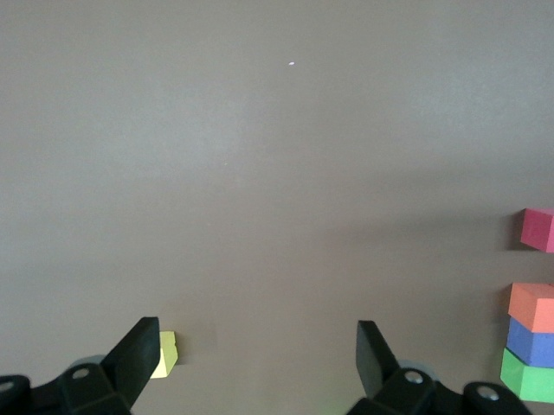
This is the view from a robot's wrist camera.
Operator: So how far away from us is the spot at pixel [392, 301] in this picture?
[A] 61 centimetres
[B] 86 centimetres
Robot: [A]
Operator: what is distance of the spot at pixel [62, 304] to the camera
[A] 64 centimetres
[B] 108 centimetres
Robot: [A]
Operator: Can you measure the spot at pixel [271, 128] to the spot at pixel [392, 301]?
[A] 38 centimetres
[B] 79 centimetres
Robot: [A]
Operator: how far away is the spot at pixel [271, 128] from the camera in this shot
[A] 34 centimetres
[B] 56 centimetres
Robot: [B]
Operator: Depth reading at the spot at pixel [160, 92]?
[A] 31 centimetres
[B] 17 centimetres
[C] 102 centimetres
[D] 56 centimetres
Robot: [D]
Operator: In the actual world, the spot at pixel [62, 304] is how far from the spot at pixel [160, 92]?
[A] 79 centimetres
[B] 25 centimetres
[C] 45 centimetres
[D] 14 centimetres
Robot: [C]
Operator: What's the distance to the spot at pixel [525, 316] from the camera position?
[A] 56 centimetres
[B] 31 centimetres
[C] 179 centimetres
[D] 100 centimetres
Robot: [A]
